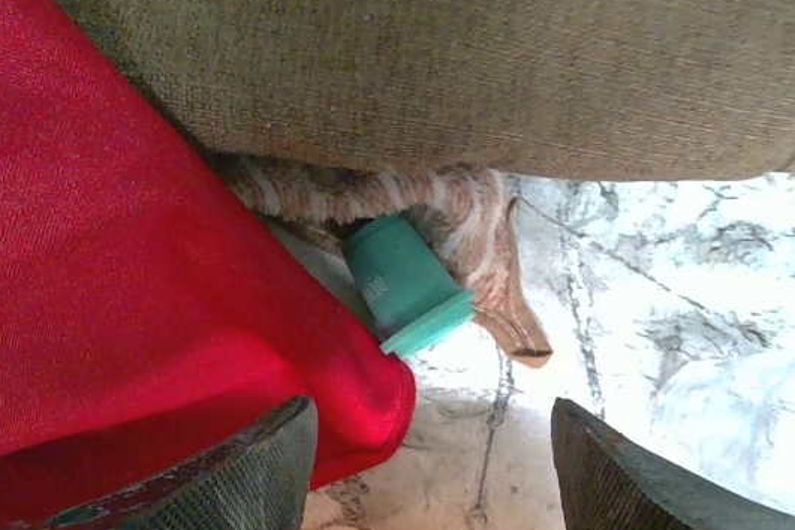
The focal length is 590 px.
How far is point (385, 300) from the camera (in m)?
0.189
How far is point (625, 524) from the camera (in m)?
0.094
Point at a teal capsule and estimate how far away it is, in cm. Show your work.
Position in the image: (406, 285)
Edge pixels: (363, 228), (441, 339)
Size in pixels = sqrt((441 - 363)^2 + (339 - 228)^2) = 136 px
Real size: about 4.4 cm
Distance = focal length * real size / size in pixels = 590 * 4.4 / 136 = 19.1 cm
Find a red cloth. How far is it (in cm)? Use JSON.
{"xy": [125, 277], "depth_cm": 13.3}
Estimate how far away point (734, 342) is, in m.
0.231
